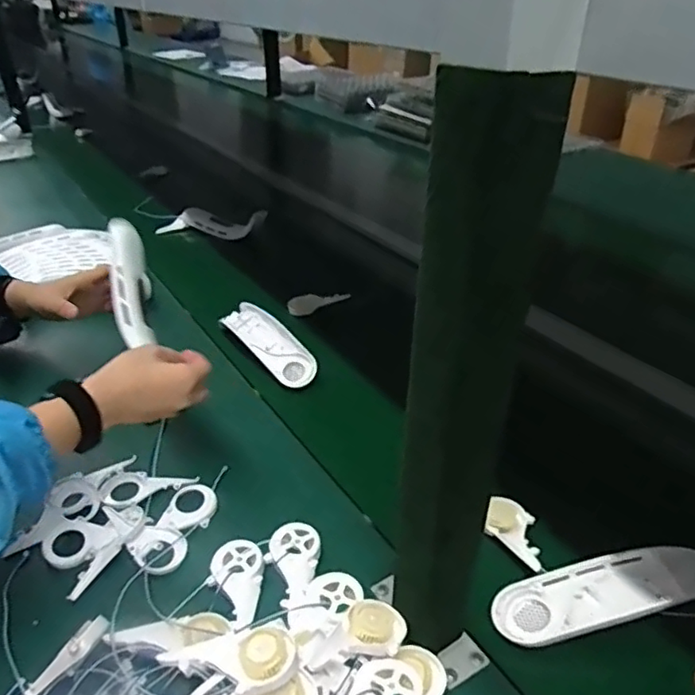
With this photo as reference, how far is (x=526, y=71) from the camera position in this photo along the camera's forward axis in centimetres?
24.8

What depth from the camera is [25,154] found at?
169.9 centimetres

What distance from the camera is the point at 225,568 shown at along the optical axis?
1.643ft

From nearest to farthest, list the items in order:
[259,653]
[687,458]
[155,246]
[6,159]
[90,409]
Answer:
[259,653], [90,409], [687,458], [155,246], [6,159]

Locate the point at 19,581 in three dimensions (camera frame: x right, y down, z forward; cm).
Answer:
(-28.6, 20.4, 50.6)

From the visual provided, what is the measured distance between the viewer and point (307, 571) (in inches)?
19.84

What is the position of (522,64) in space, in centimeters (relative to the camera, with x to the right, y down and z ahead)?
(6.7, -10.9, 24.6)

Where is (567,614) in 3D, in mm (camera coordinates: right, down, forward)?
(171, 210, 483)

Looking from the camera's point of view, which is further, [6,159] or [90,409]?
[6,159]

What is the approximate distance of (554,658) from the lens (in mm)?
487

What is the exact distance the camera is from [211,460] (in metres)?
0.738

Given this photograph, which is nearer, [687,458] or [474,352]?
[474,352]

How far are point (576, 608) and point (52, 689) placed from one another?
39.6 centimetres

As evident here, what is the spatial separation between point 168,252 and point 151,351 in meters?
0.648

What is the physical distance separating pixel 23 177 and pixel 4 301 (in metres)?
0.989

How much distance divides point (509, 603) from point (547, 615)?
2.9 centimetres

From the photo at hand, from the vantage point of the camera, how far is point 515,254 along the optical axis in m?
0.307

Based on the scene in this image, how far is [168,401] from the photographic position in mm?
579

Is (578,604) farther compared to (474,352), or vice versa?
(578,604)

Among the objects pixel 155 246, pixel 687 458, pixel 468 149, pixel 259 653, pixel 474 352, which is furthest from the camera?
pixel 155 246

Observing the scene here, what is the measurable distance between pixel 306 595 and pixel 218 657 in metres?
0.102

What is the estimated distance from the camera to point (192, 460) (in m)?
0.722

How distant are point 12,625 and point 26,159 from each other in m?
1.590
